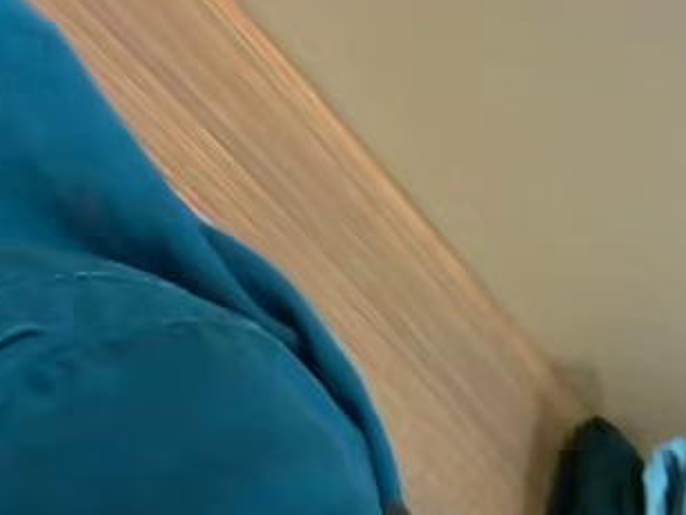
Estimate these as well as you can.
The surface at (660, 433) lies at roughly 65 centimetres from the camera.
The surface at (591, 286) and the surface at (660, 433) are 21 centimetres apart.
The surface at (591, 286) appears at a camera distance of 53 centimetres.
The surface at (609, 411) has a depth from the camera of 65 centimetres.
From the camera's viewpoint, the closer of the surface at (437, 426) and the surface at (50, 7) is the surface at (50, 7).
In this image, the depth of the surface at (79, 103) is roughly 30 centimetres.
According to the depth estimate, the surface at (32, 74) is 29 centimetres from the camera.
